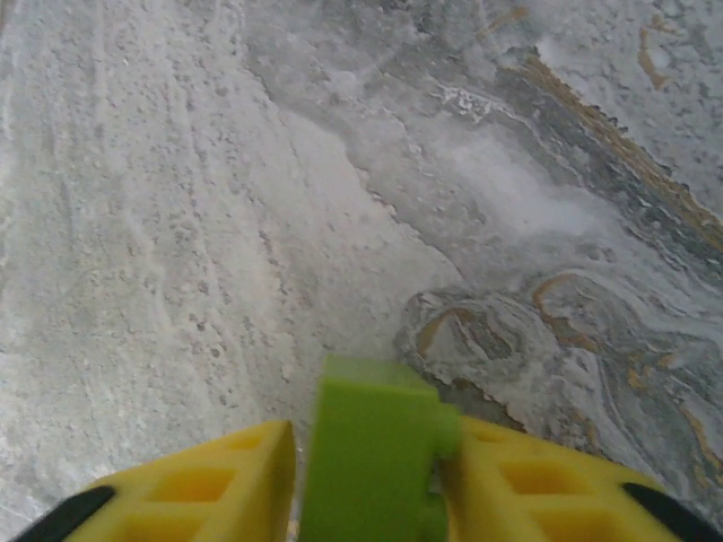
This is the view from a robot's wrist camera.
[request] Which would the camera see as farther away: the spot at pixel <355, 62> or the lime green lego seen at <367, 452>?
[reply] The spot at pixel <355, 62>, it's more distant.
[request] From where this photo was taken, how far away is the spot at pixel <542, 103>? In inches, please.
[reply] I'd estimate 3.9 in.
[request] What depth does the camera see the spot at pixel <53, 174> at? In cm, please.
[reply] 13.7 cm, roughly.
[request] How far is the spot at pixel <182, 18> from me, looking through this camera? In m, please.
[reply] The spot at pixel <182, 18> sits about 0.130 m away.
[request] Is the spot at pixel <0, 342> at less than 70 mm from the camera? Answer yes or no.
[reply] No.
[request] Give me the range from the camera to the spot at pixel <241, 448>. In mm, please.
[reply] Roughly 77 mm.
